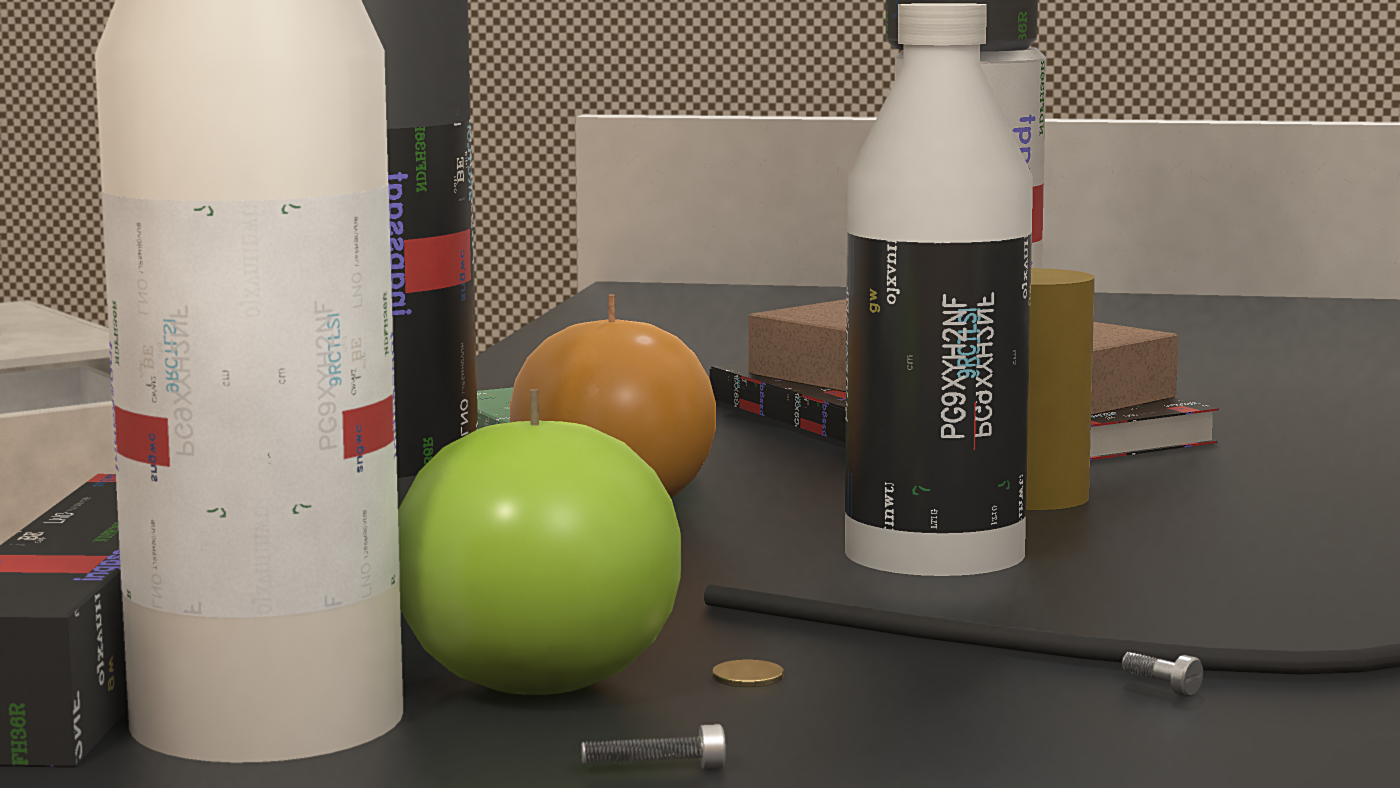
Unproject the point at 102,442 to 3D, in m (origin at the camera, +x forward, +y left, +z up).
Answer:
(1.838, 0.452, -0.037)

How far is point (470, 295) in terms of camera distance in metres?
0.824

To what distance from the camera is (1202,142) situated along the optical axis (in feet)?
4.754

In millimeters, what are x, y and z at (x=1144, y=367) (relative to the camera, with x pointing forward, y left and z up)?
(1046, -191, 11)

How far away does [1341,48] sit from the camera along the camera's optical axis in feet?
10.130

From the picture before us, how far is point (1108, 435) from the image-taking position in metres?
1.016

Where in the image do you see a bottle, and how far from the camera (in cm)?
(938,314), 81.5 cm

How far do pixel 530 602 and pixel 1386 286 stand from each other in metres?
0.909

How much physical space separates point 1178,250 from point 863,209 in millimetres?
681

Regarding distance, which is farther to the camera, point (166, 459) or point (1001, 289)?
point (1001, 289)

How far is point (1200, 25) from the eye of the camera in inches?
122.56

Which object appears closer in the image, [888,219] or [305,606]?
[305,606]

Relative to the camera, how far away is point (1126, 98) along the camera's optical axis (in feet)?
10.323

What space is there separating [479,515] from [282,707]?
0.074 meters

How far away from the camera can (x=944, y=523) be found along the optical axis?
82.8 cm

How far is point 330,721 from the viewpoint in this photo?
65.4cm

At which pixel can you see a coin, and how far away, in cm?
(747, 673), 71.7 cm

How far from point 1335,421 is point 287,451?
0.599 metres

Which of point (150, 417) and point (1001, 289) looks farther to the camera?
point (1001, 289)
